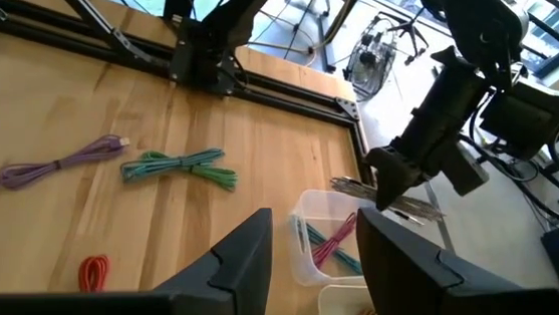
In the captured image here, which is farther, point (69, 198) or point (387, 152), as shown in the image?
point (69, 198)

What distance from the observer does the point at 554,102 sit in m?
0.316

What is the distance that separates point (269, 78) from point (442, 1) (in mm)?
452

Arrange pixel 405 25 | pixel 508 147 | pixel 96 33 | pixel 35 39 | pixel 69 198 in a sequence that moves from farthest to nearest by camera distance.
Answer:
pixel 405 25, pixel 96 33, pixel 35 39, pixel 69 198, pixel 508 147

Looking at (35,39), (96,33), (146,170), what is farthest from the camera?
(96,33)

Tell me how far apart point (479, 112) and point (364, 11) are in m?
3.353

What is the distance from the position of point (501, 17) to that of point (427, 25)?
3616 millimetres

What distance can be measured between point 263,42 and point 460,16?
7.103 ft

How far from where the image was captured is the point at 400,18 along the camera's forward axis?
3.360 m

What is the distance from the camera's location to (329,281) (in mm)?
473

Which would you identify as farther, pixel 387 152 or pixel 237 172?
pixel 237 172

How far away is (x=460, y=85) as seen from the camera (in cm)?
35.6

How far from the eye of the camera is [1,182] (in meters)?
0.419

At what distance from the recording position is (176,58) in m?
0.643

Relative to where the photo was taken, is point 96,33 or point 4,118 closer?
point 4,118

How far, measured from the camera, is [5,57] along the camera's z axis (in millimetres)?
530

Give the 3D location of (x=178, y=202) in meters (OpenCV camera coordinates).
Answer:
(-0.158, 0.070, 0.509)

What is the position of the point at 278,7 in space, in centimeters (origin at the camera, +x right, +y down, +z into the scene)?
(-0.8, -126.2, 275.1)

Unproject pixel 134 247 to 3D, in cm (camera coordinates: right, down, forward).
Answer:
(-19.8, 12.3, 44.5)

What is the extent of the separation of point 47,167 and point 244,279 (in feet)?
1.630

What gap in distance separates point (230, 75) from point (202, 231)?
1.095 ft

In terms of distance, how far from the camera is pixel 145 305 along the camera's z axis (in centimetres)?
3.5

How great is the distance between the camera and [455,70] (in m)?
0.358
